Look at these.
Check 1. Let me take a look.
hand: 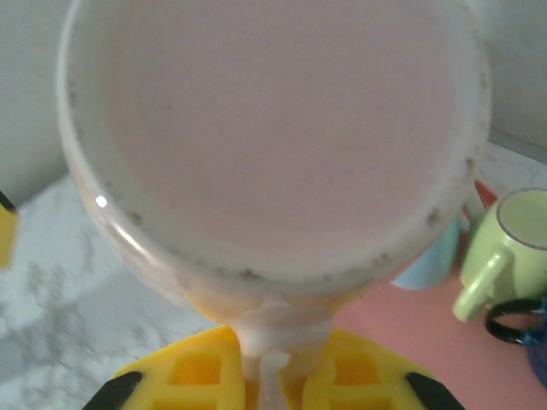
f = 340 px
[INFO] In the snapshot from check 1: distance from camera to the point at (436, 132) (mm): 61
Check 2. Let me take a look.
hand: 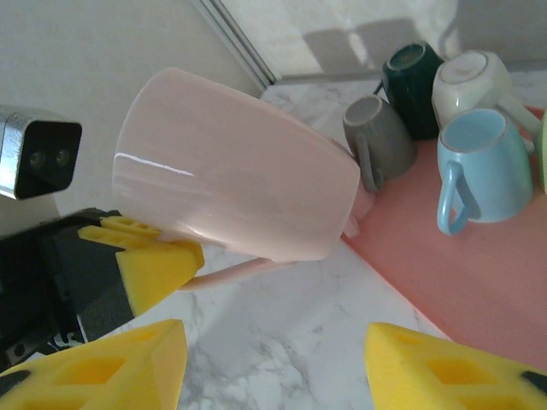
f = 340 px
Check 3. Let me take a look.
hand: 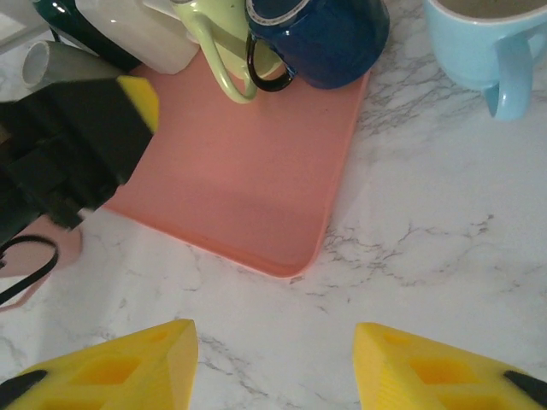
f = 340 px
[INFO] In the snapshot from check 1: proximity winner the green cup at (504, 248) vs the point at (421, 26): point at (421, 26)
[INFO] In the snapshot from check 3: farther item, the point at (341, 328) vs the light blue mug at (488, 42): point at (341, 328)
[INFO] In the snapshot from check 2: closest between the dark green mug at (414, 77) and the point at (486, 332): point at (486, 332)
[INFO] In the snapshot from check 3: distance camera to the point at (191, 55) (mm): 383
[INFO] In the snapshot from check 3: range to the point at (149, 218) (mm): 386
